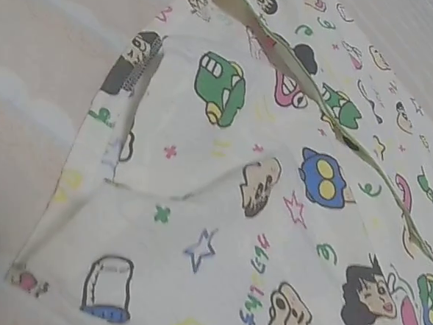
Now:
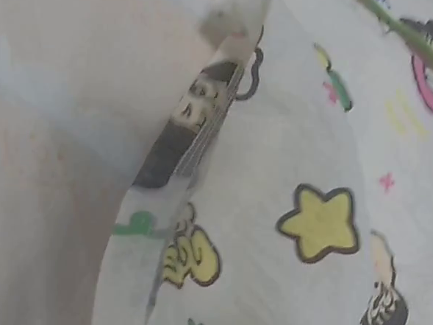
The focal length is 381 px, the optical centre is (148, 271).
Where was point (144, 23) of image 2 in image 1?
out of view
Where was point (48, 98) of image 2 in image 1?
out of view
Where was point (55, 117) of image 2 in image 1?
out of view
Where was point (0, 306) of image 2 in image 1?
out of view
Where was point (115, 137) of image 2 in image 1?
out of view
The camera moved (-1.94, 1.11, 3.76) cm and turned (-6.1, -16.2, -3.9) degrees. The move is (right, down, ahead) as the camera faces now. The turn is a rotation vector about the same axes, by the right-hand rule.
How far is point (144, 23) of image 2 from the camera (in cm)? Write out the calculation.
Same point in image 1: out of view, so can't triangulate
Estimated depth: about 13.2 cm
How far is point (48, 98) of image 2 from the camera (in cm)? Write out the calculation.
Same point in image 1: out of view, so can't triangulate
Estimated depth: about 12.2 cm
